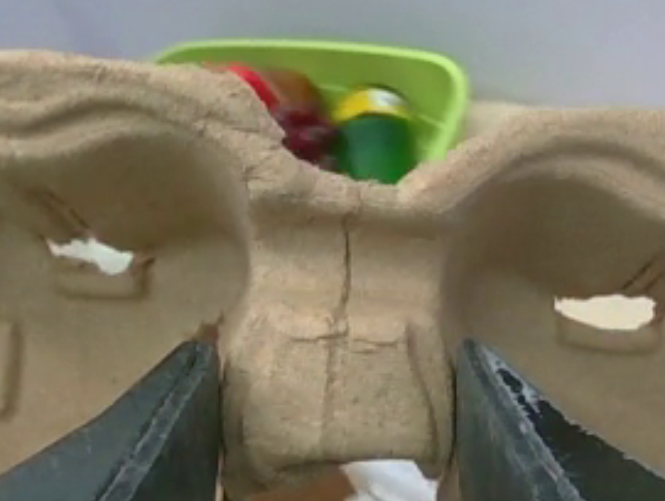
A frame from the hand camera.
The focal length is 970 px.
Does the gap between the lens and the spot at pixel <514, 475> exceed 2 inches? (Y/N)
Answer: Y.
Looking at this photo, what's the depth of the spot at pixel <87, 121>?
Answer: 0.150 meters.
